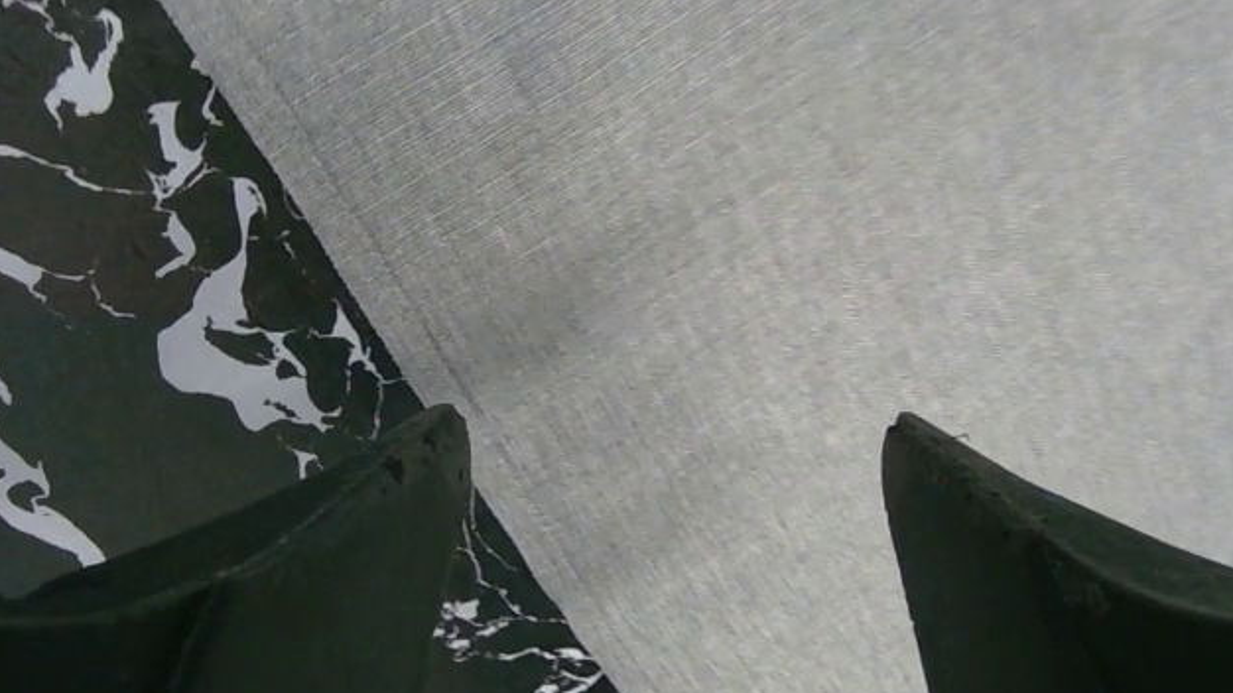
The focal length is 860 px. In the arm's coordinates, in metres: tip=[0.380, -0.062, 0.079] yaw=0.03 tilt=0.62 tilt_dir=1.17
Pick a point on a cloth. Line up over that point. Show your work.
Cloth: at (784, 138)
Where the gripper would land: (604, 316)
Offset right in the picture ≈ 0.045 m
Offset up in the picture ≈ 0.041 m
Picture right, in the arm's axes = (cos(yaw), sin(yaw)) = (cos(0.03), sin(0.03)) = (1.000, 0.030)
Picture up, in the arm's axes = (-sin(yaw), cos(yaw)) = (-0.030, 1.000)
Move = offset right × picture right + offset up × picture up = 0.045 × (1.000, 0.030) + 0.041 × (-0.030, 1.000) = (0.044, 0.042) m
Target = tip + move = (0.380, -0.062) + (0.044, 0.042) = (0.424, -0.020) m
Distance to move = √(0.044² + 0.042²) = 0.061 m
Already lined up (within 0.02 m)? 0.061 ≥ 0.02, so no
